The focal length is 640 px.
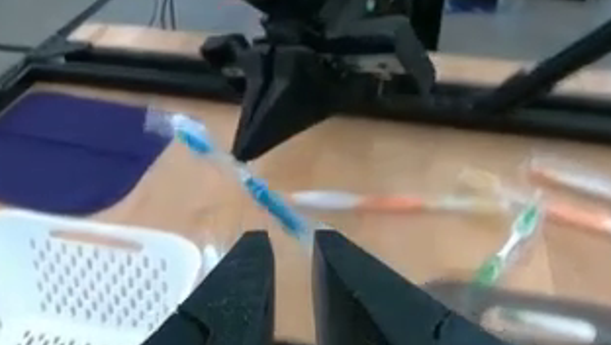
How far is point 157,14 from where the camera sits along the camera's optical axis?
3.085 m

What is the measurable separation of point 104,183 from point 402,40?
0.303 meters

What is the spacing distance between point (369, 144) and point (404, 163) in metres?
0.042

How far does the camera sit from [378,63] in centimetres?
39.0

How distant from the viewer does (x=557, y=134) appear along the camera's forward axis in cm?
63.7

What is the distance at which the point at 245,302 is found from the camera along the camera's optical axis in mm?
78

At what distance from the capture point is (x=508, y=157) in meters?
0.610

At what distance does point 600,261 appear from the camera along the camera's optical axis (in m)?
0.501

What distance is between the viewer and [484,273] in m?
0.481

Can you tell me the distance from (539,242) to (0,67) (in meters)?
2.572

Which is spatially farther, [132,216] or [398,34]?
[132,216]

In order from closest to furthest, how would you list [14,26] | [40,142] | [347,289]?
1. [347,289]
2. [40,142]
3. [14,26]

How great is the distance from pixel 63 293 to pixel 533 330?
276 mm

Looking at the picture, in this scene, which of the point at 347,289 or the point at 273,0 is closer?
the point at 347,289

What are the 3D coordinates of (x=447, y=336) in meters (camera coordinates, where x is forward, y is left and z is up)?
(0.072, -0.015, -0.018)

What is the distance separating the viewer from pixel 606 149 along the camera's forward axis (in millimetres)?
631

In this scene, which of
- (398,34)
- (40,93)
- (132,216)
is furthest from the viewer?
(40,93)

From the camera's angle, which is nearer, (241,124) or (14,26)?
(241,124)

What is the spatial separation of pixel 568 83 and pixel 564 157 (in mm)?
146

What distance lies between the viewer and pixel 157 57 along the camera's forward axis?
728 millimetres

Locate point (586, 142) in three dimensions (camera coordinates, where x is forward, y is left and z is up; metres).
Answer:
(0.636, -0.263, 0.030)

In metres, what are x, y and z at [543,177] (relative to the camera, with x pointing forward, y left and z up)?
(0.588, -0.206, -0.003)

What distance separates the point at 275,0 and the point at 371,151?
9.49 inches
